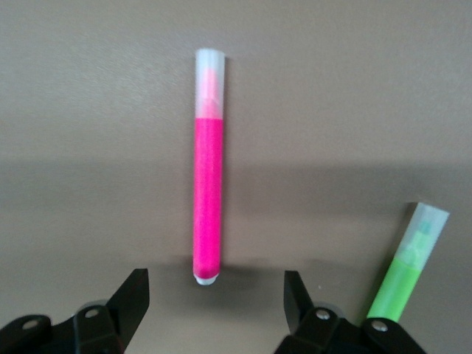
Input: Which side of the image would the magenta-pink pen @ (210, 59) move toward on its way to the green pen @ (428, 220), the left or the right?
Output: right
Input: If someone slid the green pen @ (428, 220) over to the magenta-pink pen @ (210, 59), would it travel up or down in the frame?
Output: up
